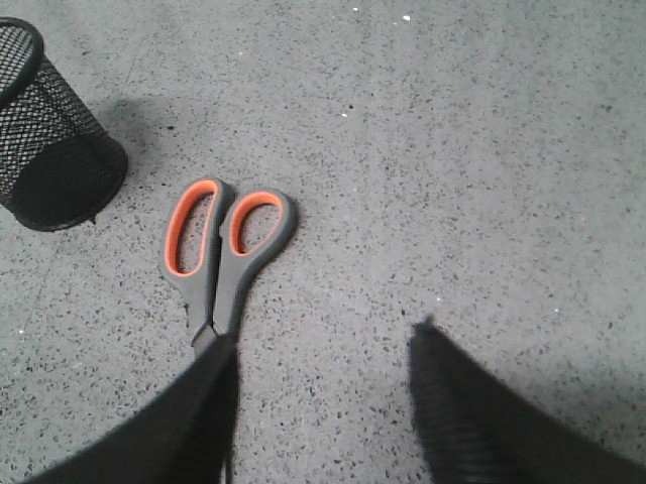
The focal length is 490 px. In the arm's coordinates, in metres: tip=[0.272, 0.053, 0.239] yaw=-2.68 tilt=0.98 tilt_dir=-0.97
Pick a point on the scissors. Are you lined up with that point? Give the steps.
Scissors: pixel (225, 252)
Going straight down, the gripper lands at: (389, 460)
Offset right in the picture ≈ -0.079 m
Offset up in the picture ≈ 0.109 m
Picture right, in the arm's axes = (cos(yaw), sin(yaw)) = (cos(-2.68), sin(-2.68)) = (-0.895, -0.445)
Picture up, in the arm's axes = (-sin(yaw), cos(yaw)) = (0.445, -0.895)
Move = offset right × picture right + offset up × picture up = -0.079 × (-0.895, -0.445) + 0.109 × (0.445, -0.895) = (0.119, -0.062) m
New position = tip + move = (0.272, 0.053) + (0.119, -0.062) = (0.391, -0.009) m
Length of the move = √(0.119² + (-0.062)²) = 0.134 m
Lined up (within 0.02 m)? 0.134 ≥ 0.02, so no
